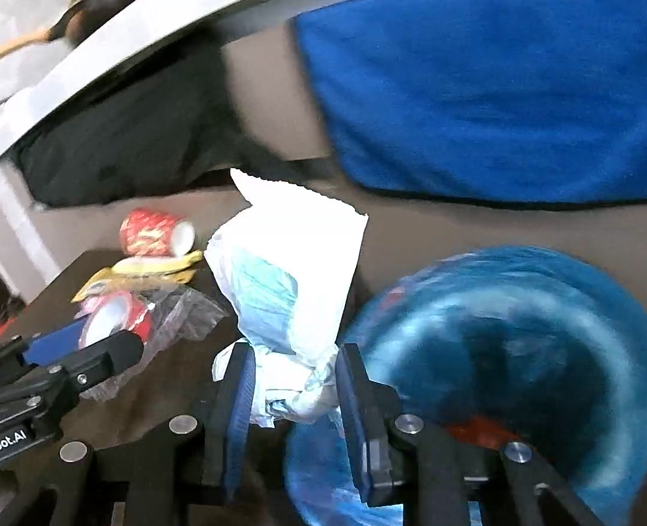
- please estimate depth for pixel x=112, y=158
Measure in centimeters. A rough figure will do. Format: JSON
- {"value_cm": 43}
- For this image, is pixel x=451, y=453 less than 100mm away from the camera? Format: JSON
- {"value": true}
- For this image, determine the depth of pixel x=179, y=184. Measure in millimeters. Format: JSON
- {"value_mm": 433}
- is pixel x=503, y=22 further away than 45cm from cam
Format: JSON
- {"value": false}
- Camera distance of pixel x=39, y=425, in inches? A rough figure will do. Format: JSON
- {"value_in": 4}
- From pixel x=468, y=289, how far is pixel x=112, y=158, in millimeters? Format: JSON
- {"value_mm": 462}
